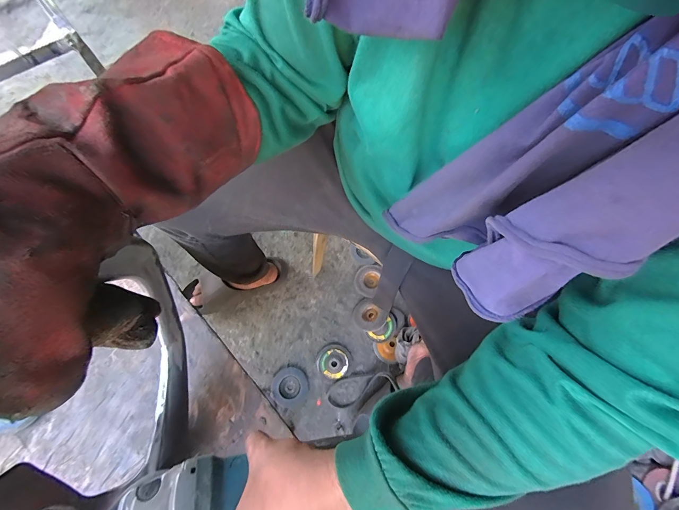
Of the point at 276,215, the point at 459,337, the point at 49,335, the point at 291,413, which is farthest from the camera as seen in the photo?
the point at 291,413

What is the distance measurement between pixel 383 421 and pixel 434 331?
126mm

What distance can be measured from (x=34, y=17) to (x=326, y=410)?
1931 millimetres

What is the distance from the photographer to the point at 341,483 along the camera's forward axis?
0.231 m

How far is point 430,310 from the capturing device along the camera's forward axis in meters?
0.355

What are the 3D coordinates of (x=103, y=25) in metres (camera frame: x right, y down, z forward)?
(-0.970, -0.943, 1.259)

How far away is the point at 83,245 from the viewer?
0.140 m

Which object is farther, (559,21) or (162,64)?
(162,64)

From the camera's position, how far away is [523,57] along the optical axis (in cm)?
17.3

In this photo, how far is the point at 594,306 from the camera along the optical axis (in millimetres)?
206

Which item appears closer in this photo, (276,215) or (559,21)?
(559,21)

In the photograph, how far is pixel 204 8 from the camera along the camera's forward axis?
4.335 ft

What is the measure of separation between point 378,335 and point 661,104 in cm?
76.8

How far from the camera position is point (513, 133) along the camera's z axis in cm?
17.4

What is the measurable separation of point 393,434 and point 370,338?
1.982 feet

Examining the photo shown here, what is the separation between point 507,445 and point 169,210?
27.7 cm

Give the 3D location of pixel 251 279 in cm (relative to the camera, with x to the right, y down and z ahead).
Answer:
(-22.4, 6.1, 77.7)

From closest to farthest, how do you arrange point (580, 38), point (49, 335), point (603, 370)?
point (49, 335) < point (580, 38) < point (603, 370)

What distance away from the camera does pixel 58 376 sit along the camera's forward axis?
0.419ft

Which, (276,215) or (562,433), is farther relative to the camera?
(276,215)

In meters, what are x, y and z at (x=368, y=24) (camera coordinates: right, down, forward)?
(0.014, -0.111, 0.148)

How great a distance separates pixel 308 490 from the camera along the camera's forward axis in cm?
23.7

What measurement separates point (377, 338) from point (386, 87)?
0.699m
